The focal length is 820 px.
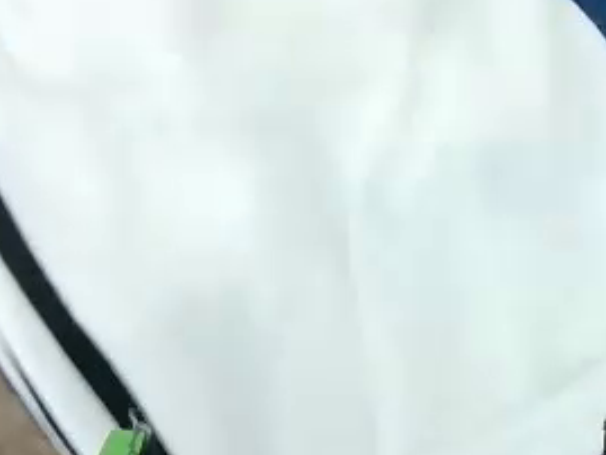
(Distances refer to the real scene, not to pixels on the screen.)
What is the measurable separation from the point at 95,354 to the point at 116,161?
52mm

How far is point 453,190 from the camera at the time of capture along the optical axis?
8.03 inches

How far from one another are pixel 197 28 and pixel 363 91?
0.04m

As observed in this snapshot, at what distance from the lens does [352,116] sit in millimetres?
200

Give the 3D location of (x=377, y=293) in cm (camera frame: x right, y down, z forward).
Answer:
(1.9, 1.7, 21.1)

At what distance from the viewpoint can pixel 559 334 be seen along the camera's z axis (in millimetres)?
212

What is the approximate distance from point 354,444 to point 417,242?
0.204 ft

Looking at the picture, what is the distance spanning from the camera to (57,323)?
21.0 centimetres

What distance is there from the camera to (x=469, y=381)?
0.22m

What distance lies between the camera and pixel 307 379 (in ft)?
0.71

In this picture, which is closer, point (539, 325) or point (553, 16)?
point (553, 16)

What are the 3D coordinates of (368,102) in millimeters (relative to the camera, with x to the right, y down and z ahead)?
(16, -31, 199)

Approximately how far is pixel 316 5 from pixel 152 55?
0.139 ft

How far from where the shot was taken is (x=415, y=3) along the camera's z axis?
194mm

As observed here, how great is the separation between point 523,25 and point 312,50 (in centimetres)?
5.3

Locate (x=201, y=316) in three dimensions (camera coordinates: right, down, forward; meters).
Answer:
(-0.026, 0.023, 0.211)

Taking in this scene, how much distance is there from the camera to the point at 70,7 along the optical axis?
194 millimetres

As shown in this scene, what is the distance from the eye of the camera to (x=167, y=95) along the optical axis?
198 millimetres

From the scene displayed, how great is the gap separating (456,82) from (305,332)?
7.5 cm
